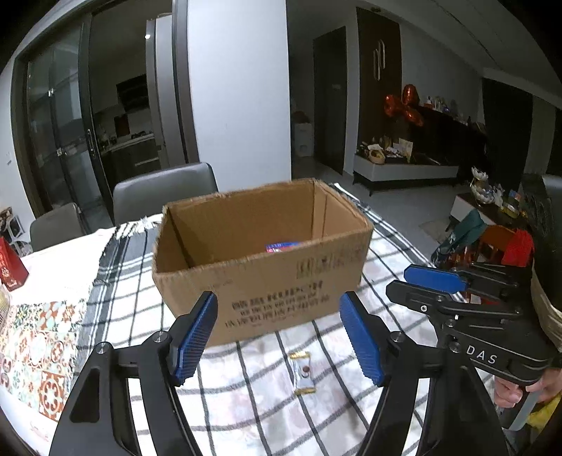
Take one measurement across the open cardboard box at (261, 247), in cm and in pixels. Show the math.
Physical size ≈ 20.0 cm
Opposite edges: (250, 188), (278, 330)
Size in pixels = √((278 − 250)² + (330 − 188)²) = 145 px
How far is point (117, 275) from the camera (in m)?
0.368
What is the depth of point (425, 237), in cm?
158.3
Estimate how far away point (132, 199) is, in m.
0.568
